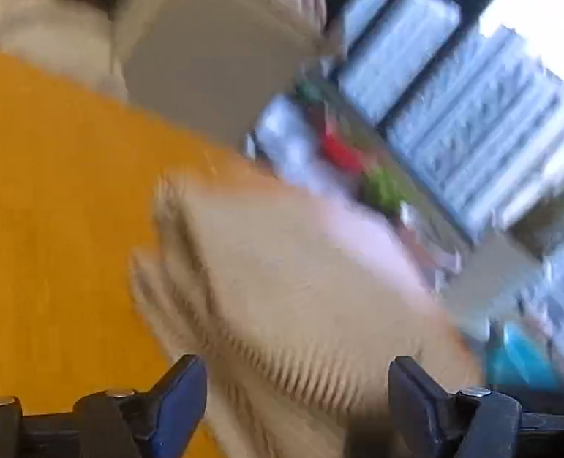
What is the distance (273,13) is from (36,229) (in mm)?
538

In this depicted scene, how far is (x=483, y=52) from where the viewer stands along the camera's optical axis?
2.709 meters

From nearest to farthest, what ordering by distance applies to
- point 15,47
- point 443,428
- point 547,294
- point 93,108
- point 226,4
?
1. point 443,428
2. point 93,108
3. point 15,47
4. point 226,4
5. point 547,294

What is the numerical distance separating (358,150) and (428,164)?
436 millimetres

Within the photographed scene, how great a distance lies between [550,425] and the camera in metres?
0.089

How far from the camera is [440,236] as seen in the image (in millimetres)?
2439

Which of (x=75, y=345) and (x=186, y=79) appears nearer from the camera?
(x=75, y=345)

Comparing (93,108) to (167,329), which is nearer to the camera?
(167,329)

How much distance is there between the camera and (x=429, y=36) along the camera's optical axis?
2.997m

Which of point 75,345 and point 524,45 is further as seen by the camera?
point 524,45

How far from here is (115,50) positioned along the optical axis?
712mm

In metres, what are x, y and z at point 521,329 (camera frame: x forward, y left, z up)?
(1.980, -0.935, -0.391)

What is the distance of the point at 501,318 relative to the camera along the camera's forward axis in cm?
198.6

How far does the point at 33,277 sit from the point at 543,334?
214.1cm

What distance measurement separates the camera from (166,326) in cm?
25.7

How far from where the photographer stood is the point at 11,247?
0.239m

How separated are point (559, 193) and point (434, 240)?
2.099 feet

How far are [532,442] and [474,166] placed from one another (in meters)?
2.805

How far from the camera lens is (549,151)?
7.841ft

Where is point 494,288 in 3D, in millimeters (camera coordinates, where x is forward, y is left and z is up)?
(1875, -770, -213)

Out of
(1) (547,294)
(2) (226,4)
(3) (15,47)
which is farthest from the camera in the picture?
(1) (547,294)

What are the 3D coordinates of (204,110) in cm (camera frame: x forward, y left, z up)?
(76.0, 11.0, 16.8)

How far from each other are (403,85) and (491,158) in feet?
2.527
